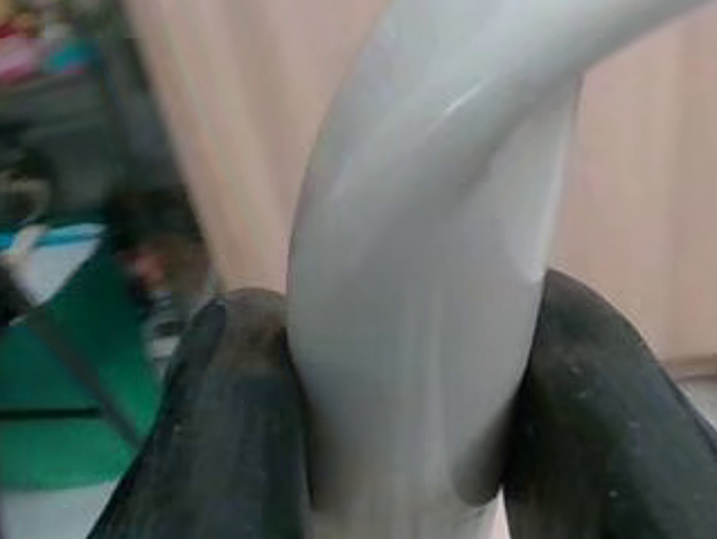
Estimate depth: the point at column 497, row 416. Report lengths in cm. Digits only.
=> 8.0
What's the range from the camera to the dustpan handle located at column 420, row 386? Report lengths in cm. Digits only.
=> 7.4
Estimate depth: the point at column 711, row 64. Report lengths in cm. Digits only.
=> 84.4
